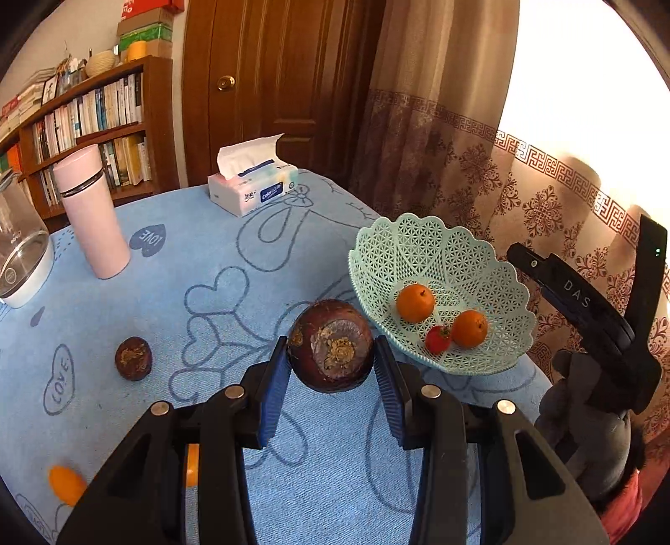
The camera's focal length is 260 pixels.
Question: Suppose you set the large dark brown round fruit @ 329,349 and the tissue pack @ 264,178 one over the other. Which one could be fully concealed beneath the other, the tissue pack @ 264,178 or the large dark brown round fruit @ 329,349?
Answer: The large dark brown round fruit

Question: Suppose you stand behind the camera facing the same way. Which shoulder, left or right, is the bookshelf @ 159,135 closer to?
Answer: Left

Question: Moving straight from the camera at a steady speed, which of the large dark brown round fruit @ 329,349 or the bookshelf @ 159,135 would be reached sooner?
Answer: The large dark brown round fruit

Question: A robot must reject the incorrect claim about distance to the camera. Which does it reject: the large dark brown round fruit @ 329,349 is nearer or the bookshelf @ 159,135 is nearer?
Answer: The bookshelf is nearer

Question: Would denying that the large dark brown round fruit @ 329,349 is to the right of the bookshelf @ 159,135 be a mistake?
Answer: Yes

Question: In a NumPy image array indexed as img[row, col] with row 0 at the top, is the row index of the large dark brown round fruit @ 329,349 smaller than that of the bookshelf @ 159,135?
Answer: No

